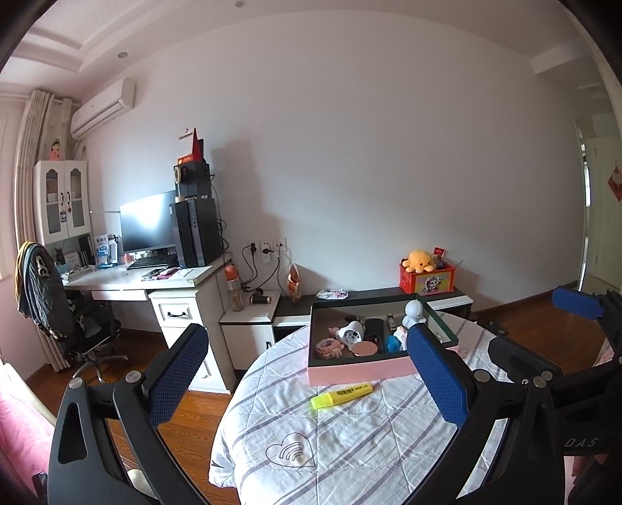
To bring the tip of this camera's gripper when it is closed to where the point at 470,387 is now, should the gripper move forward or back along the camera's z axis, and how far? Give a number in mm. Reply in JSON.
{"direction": "back", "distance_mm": 74}

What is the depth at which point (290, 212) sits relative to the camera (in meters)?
1.477

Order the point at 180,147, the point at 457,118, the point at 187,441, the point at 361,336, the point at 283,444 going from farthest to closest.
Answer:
the point at 457,118 → the point at 180,147 → the point at 187,441 → the point at 361,336 → the point at 283,444

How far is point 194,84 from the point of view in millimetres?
1294

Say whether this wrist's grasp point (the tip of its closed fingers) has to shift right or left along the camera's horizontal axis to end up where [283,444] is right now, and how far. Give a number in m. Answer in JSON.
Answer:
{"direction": "left", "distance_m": 0.031}

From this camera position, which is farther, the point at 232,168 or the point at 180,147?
the point at 232,168

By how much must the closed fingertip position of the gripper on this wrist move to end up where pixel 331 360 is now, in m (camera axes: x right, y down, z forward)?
(0.043, 0.140, 0.241)

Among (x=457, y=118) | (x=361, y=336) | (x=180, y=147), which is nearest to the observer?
(x=361, y=336)

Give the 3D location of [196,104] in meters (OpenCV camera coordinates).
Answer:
(-0.775, -1.084, 1.333)

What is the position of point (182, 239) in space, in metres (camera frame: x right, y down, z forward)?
(-0.662, -0.090, 1.172)

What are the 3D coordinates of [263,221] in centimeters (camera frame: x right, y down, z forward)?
(-26.3, -21.7, 149.3)

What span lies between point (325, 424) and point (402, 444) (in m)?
0.118

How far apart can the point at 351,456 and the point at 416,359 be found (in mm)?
252

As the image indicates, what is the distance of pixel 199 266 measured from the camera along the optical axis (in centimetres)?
122.2

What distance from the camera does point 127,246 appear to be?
1.399m

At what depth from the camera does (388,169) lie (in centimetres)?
139.5

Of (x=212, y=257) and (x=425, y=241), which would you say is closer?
(x=212, y=257)

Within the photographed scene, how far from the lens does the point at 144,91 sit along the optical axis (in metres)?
1.297

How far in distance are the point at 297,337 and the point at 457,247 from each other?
4.837 ft

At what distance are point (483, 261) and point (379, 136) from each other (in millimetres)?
1221

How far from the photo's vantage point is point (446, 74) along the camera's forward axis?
1193 millimetres

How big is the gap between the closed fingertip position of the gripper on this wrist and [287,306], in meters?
1.333

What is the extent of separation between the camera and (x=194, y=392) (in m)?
1.186

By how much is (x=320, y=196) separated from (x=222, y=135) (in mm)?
781

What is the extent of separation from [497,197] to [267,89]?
187.1cm

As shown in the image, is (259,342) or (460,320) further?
(259,342)

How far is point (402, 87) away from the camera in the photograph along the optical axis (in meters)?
1.259
